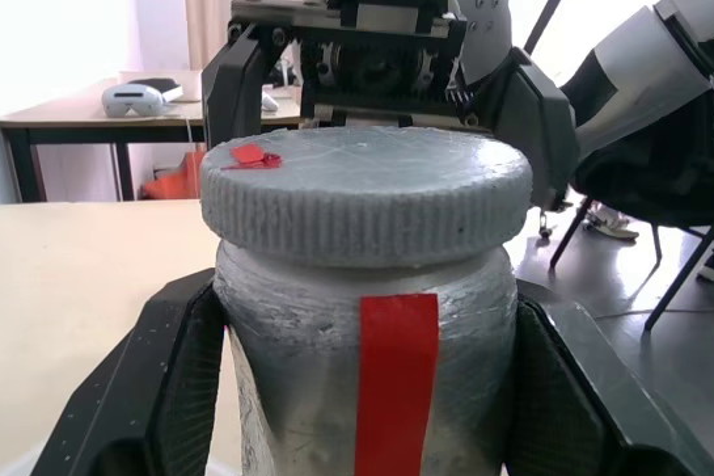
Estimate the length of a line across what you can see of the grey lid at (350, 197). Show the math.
True size ≈ 4.6 cm
Edge pixels: (202, 197), (528, 197)
Apparent size = 528 - 202 = 326 px
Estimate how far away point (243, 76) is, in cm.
15.1
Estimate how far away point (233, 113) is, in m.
0.148
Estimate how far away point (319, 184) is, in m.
0.066
